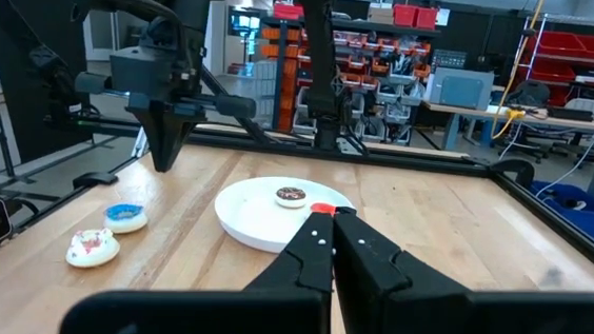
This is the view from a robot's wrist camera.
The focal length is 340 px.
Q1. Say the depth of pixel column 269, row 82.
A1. 2586 millimeters.

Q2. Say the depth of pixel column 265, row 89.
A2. 2597 millimeters.

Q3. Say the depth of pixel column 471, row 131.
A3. 3432 millimeters.

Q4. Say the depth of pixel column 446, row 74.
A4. 2086 millimeters.

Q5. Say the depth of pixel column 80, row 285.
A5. 324 millimeters.

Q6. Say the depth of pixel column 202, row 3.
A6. 343 millimeters.

